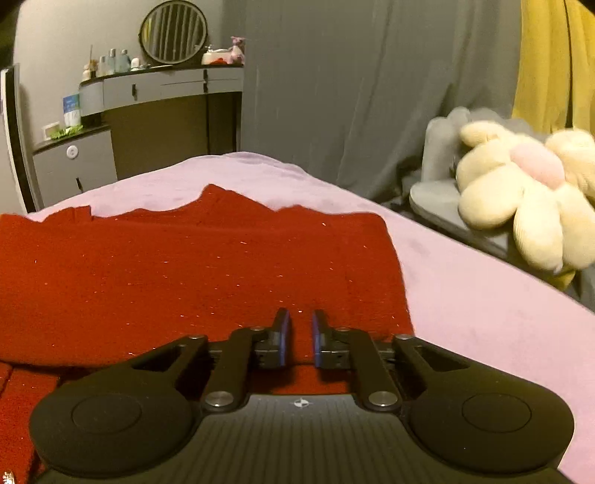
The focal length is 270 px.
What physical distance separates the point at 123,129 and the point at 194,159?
4.094 feet

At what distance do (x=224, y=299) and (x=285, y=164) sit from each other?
386 millimetres

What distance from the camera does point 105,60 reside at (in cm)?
90.9

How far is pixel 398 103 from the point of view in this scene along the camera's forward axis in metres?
0.855

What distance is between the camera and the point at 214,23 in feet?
4.186

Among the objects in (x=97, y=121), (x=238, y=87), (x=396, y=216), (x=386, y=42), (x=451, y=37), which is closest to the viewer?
(x=396, y=216)

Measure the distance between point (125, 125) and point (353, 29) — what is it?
1.298 metres

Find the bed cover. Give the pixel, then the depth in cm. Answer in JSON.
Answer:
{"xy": [483, 298], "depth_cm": 22.0}

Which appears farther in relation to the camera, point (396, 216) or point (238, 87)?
point (238, 87)

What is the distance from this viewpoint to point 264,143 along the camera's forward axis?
1.394m

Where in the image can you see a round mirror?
(173, 33)

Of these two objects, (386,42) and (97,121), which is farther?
(97,121)

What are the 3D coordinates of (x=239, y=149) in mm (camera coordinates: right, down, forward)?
(-385, -616, 1573)

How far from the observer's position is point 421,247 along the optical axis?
293mm

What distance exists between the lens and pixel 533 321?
0.191 m

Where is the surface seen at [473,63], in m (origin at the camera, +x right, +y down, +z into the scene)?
(0.597, -0.656, 0.668)

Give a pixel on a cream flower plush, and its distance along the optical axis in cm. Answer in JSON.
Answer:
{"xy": [528, 201], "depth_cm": 43.7}

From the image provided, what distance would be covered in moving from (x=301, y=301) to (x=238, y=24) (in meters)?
1.791

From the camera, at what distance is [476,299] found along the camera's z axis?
0.219 metres

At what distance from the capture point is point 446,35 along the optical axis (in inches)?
24.66
